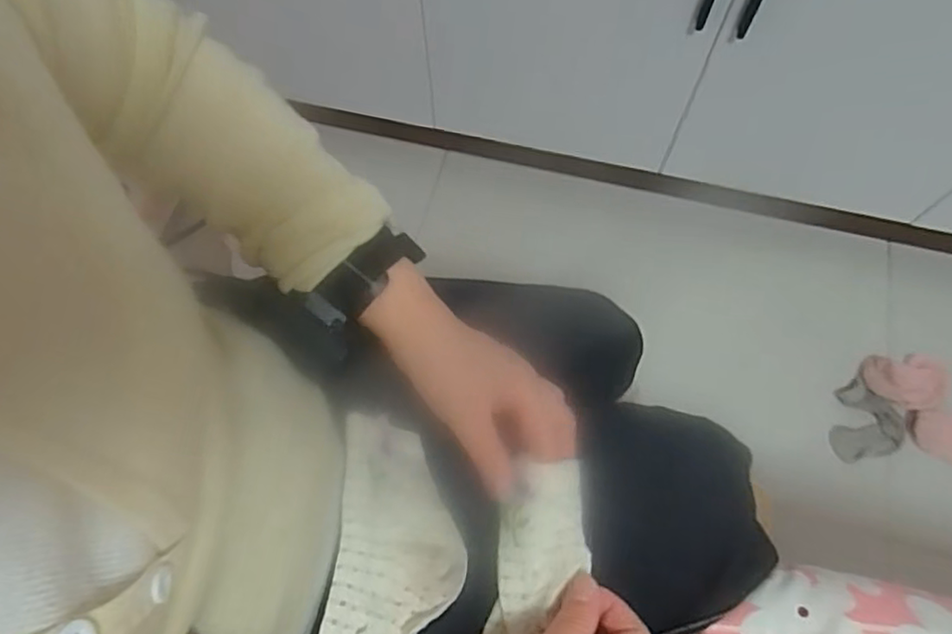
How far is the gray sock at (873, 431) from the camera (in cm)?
93.5
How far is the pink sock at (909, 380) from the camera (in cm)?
95.2
